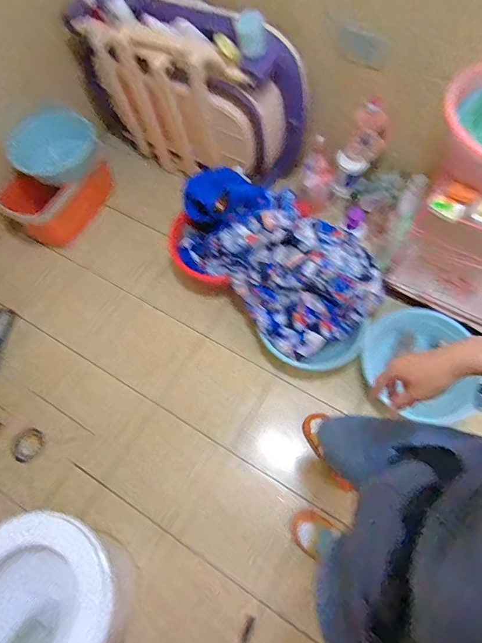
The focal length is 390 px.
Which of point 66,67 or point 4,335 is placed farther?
point 66,67

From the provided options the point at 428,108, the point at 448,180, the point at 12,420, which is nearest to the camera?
the point at 448,180

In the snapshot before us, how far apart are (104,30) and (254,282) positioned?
1025 mm

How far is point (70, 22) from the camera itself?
4.651ft

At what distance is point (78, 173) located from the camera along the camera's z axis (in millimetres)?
1621

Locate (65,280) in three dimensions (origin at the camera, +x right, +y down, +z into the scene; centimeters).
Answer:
(-73.7, -17.2, 164.6)

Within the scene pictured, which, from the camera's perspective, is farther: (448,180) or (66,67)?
(66,67)

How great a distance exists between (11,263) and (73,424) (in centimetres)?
79.5

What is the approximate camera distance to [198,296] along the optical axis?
5.363 ft

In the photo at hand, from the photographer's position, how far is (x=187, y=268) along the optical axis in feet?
4.860

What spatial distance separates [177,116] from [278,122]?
0.412 meters

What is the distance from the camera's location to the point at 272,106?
4.397 feet

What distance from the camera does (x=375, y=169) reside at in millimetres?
1520

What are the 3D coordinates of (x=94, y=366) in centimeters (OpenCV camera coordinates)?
(-57.2, 17.3, 154.0)

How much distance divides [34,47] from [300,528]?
2.567 meters

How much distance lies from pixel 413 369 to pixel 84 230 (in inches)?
61.94

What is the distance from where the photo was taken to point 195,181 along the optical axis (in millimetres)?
1460

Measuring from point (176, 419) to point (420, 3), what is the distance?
5.068ft

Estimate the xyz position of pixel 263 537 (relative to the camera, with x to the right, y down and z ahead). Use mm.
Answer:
(73, 696, 1282)

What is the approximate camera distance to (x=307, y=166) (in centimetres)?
157.9

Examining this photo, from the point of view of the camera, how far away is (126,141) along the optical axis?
193.2 centimetres

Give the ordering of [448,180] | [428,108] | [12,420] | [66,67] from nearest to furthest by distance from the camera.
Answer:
1. [448,180]
2. [428,108]
3. [12,420]
4. [66,67]

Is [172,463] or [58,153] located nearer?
[172,463]
